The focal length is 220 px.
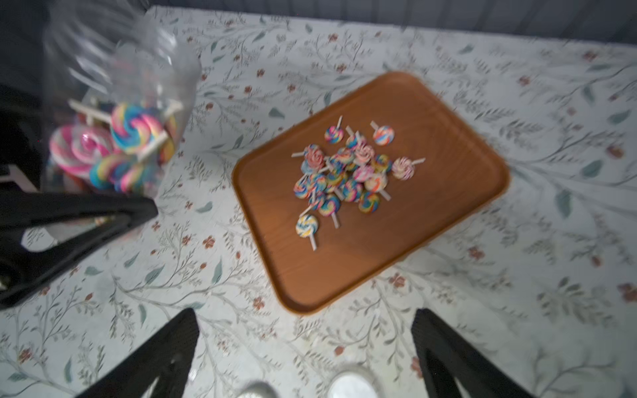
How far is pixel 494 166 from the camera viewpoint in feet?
0.879

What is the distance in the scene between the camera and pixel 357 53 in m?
0.379

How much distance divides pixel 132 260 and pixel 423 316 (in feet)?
1.215

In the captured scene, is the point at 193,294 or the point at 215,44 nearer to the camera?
the point at 193,294

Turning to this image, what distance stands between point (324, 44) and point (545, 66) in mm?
325

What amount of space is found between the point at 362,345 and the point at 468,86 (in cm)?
35.1

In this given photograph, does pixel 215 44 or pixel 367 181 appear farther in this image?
pixel 215 44

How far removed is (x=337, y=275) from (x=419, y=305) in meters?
0.090

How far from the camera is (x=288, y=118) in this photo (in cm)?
35.6

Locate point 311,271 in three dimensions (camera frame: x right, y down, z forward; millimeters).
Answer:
(3, 84, 264)

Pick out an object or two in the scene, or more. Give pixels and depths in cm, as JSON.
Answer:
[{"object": "flowered tabletop", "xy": [517, 309], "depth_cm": 22.0}, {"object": "tray", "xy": [413, 241], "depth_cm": 25.6}]

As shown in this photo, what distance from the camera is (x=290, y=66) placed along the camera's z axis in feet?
1.301

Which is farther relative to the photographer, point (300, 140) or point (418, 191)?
point (300, 140)

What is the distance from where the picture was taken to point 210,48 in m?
0.455

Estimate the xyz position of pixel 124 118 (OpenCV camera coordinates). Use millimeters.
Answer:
(-90, -35, 109)

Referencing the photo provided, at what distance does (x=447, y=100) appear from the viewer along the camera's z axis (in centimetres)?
31.8

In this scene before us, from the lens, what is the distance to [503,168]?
261mm

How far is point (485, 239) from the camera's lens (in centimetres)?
24.7
